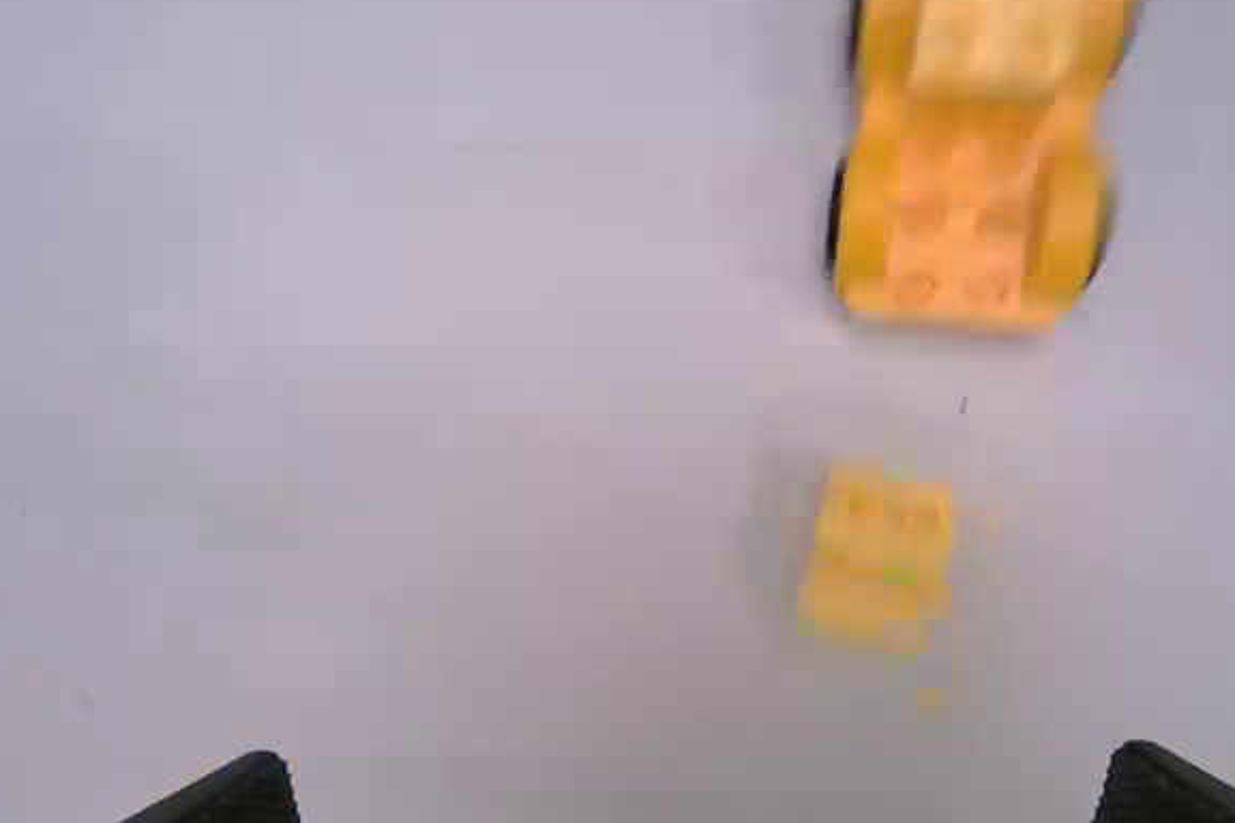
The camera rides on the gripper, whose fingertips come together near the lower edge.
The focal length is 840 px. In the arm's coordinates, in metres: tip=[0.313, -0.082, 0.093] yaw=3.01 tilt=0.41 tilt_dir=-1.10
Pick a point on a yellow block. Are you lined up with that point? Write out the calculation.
Yellow block: at (875, 558)
Spot straight below the gripper: (814, 566)
Offset right in the image ≈ 0.015 m
Offset up in the image ≈ 0.004 m
Image right, in the arm's axes = (cos(yaw), sin(yaw)) = (cos(3.01), sin(3.01)) = (-0.991, 0.131)
Image up, in the arm's axes = (-sin(yaw), cos(yaw)) = (-0.131, -0.991)
Move = offset right × image right + offset up × image up = 0.015 × (-0.991, 0.131) + 0.004 × (-0.131, -0.991) = (-0.015, -0.002) m
Goal = tip + move = (0.313, -0.082) + (-0.015, -0.002) = (0.298, -0.084) m
Distance to move = √((-0.015)² + (-0.002)²) = 0.015 m
Lined up (within 0.02 m)? 0.015 < 0.02, so yes
